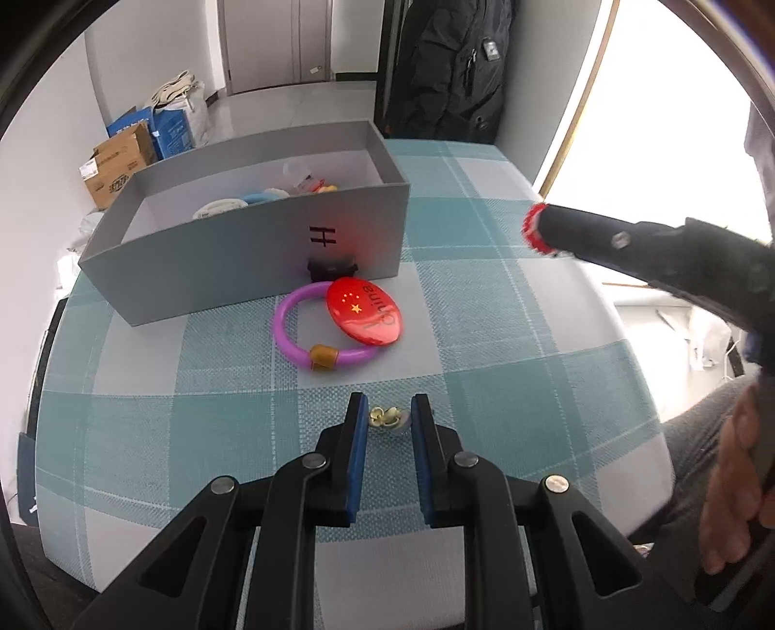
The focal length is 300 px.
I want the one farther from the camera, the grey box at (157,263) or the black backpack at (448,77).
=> The black backpack.
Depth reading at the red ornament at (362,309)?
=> 14.0cm.
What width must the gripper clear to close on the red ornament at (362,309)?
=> 4.1cm.
